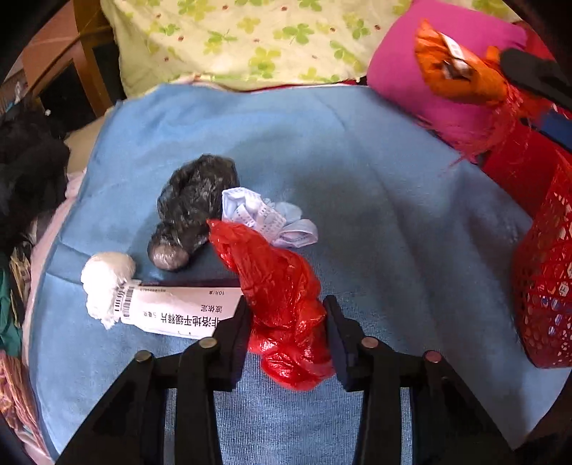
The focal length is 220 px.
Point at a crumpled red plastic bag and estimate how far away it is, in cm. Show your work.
Position in the image: (279, 286)
Endpoints: (250, 308), (320, 284)
Size in the image = √((320 - 250)² + (308 - 284)²) = 74 px
True size ≈ 3.9 cm
Distance = focal length × true size / size in the image = 220 × 3.9 / 74 = 11.6 cm
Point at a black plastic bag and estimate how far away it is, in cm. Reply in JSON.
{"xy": [193, 207], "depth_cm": 16.2}
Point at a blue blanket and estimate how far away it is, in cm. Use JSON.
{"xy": [358, 172], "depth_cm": 22.4}
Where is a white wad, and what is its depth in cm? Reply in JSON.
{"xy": [105, 283], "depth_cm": 14.1}
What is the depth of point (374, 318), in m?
0.142
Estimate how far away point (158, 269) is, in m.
0.185
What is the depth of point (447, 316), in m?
0.133
